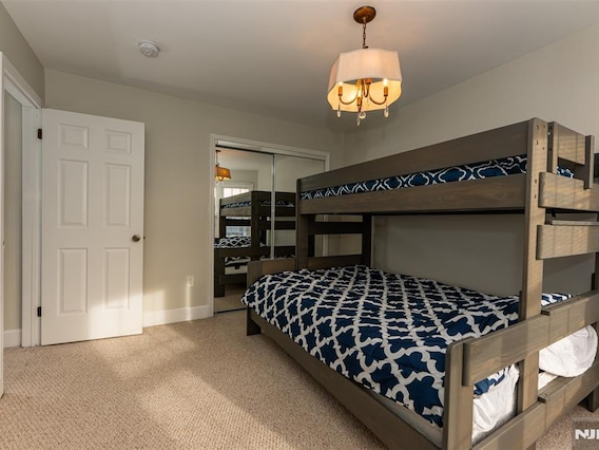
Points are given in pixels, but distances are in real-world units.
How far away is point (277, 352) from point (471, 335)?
4.87 feet

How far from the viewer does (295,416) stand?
164 cm

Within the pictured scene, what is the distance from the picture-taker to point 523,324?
1.19 m

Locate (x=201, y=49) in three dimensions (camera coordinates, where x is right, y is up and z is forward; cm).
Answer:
(-70, 126, 220)

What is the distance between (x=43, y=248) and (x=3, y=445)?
1474 millimetres

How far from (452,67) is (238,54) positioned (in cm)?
164

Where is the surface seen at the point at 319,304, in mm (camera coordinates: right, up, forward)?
(122, -494, 1904)

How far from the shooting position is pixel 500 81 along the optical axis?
2.34 m

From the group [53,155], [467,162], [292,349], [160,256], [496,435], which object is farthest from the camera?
[160,256]

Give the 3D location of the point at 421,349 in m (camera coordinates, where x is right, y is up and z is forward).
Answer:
(0.49, -0.50, 1.24)

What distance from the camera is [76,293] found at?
256cm

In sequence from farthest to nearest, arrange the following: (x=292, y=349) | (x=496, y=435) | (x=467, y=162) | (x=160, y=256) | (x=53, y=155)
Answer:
1. (x=160, y=256)
2. (x=53, y=155)
3. (x=292, y=349)
4. (x=467, y=162)
5. (x=496, y=435)

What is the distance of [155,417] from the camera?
5.31 feet

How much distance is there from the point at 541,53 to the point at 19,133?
389 centimetres

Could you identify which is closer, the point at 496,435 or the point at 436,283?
the point at 496,435

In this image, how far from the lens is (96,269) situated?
2.62 metres

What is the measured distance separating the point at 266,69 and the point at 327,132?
1.62 m

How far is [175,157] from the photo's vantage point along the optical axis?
3.09 m

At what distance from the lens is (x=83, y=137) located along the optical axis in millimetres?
2554

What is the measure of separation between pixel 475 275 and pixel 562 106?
52.0 inches

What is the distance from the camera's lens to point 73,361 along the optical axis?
7.29ft

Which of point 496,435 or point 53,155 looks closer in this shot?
point 496,435

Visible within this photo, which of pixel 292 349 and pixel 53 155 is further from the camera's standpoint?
pixel 53 155
